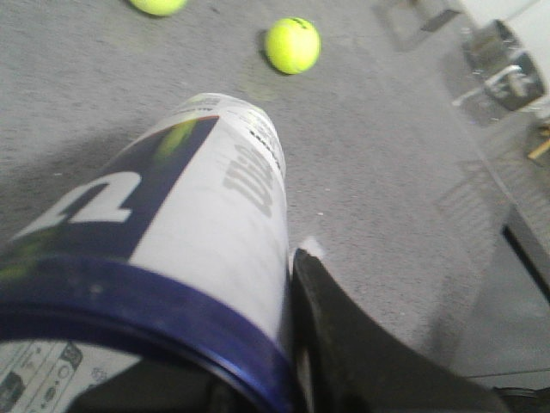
Input: What distance separates point (506, 113) from point (61, 58)?
(A) 180.4 centimetres
(B) 105.6 centimetres
Output: B
Input: Distance of point (506, 113) from the lens?
(A) 108.1 centimetres
(B) 57.4 centimetres
Output: A
Input: Would you say point (299, 268) sits under 6 centimetres away from the camera?
(A) Yes
(B) No
Output: B
Input: Which object lies further away from the lens, point (61, 58) or point (458, 274)?
(A) point (458, 274)
(B) point (61, 58)
Output: A
